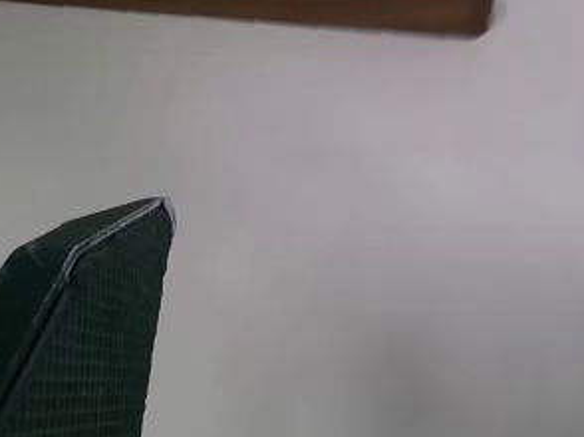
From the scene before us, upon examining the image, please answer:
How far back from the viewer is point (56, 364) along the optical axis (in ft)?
0.23

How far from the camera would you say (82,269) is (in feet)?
0.25

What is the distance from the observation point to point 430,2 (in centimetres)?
27.7

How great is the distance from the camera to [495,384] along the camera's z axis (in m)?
0.18

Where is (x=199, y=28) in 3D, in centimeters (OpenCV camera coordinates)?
(-3.4, -7.1, 29.4)

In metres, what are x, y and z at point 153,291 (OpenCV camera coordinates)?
(-0.016, 0.009, 0.098)

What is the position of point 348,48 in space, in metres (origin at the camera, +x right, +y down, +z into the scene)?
(0.021, -0.062, 0.283)

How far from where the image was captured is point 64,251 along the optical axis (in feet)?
0.25

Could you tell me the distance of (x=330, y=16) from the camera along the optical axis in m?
0.29

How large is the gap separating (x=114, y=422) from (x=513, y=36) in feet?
0.79

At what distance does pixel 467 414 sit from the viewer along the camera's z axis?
181mm

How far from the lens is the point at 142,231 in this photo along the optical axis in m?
0.09

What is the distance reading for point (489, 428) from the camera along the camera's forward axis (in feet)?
0.58

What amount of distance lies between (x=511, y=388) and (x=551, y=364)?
1.1cm
